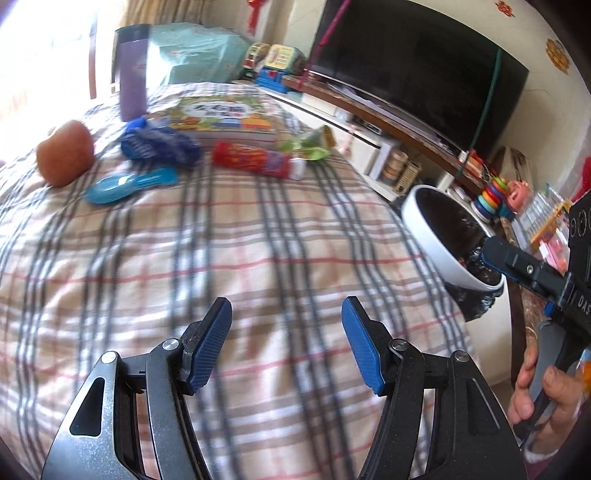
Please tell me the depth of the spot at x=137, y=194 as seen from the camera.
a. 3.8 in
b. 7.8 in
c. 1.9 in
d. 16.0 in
b
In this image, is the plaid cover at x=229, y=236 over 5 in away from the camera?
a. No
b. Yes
b
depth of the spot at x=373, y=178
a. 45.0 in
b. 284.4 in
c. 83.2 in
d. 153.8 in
a
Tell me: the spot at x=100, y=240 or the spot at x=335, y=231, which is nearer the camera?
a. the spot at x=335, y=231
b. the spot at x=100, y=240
b
